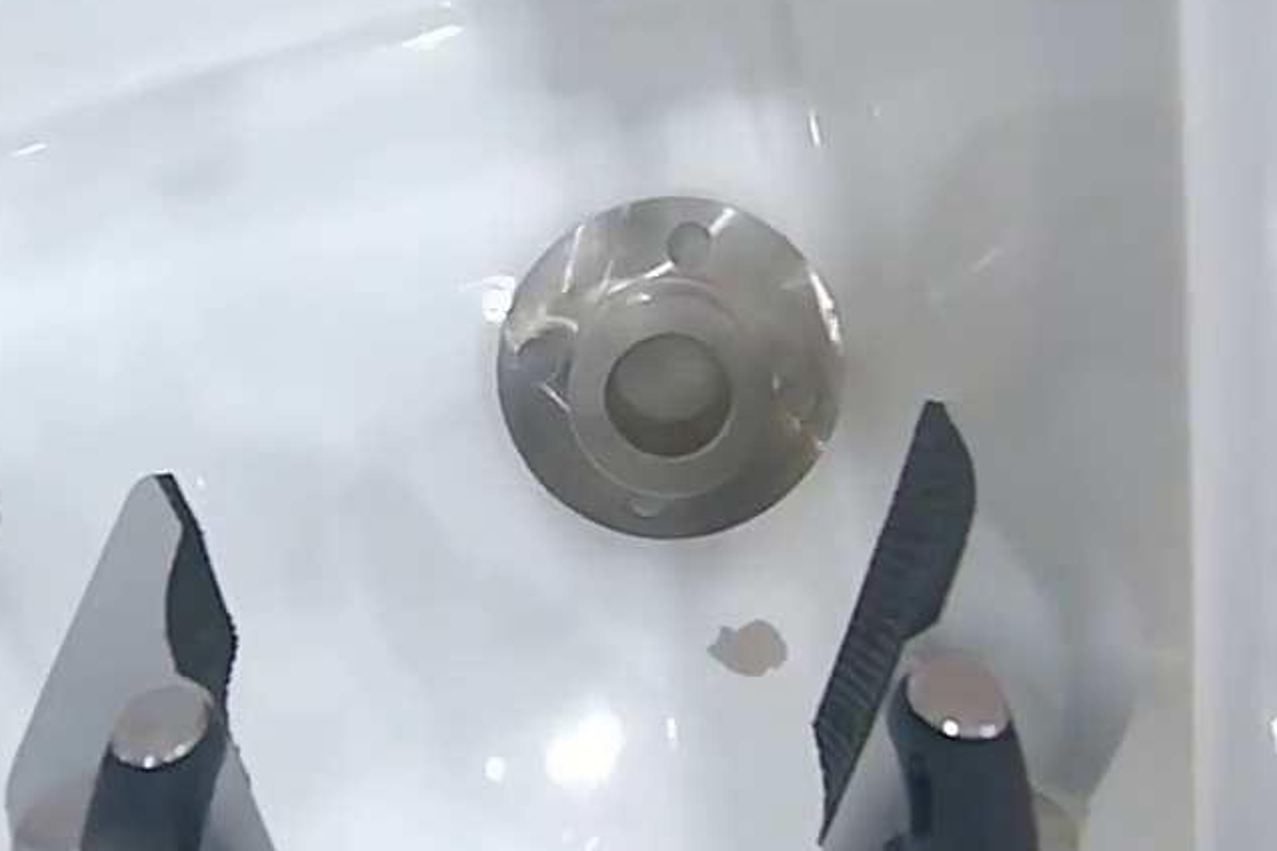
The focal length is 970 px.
Input: I'd like to know the width of the metal flange near [669, 383].
Output: 6.1 cm
Input: How far is the metal flange near [669, 383] from where the picture was taken?
Output: 17.1 cm
